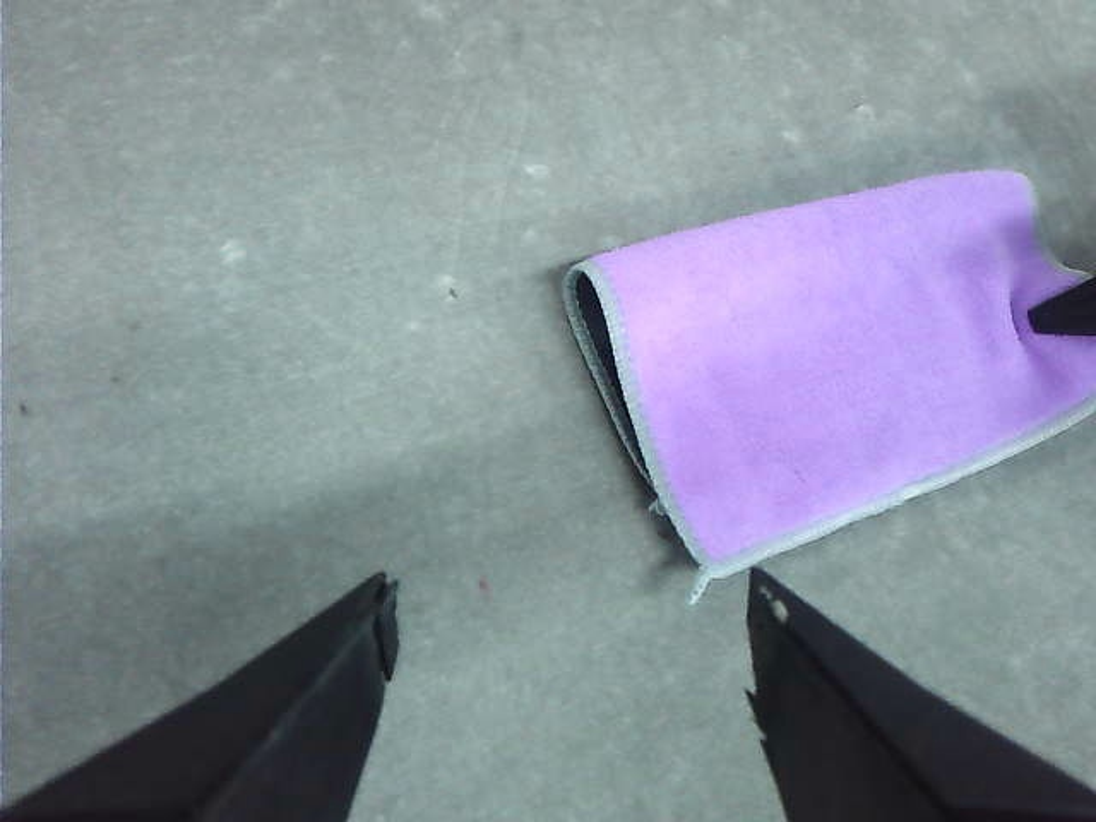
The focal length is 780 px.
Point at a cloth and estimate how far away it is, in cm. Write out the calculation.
Location: (809, 367)
Opposite edges: (786, 210), (913, 496)
Size in the image = sqrt((913 - 786)^2 + (496 - 210)^2) = 313 px
Physical size ≈ 13.0 cm
Distance = focal length * physical size / size in the image = 780 * 13.0 / 313 = 32.4 cm
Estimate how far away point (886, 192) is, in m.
0.354
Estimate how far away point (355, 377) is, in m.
0.286
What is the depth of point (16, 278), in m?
0.270
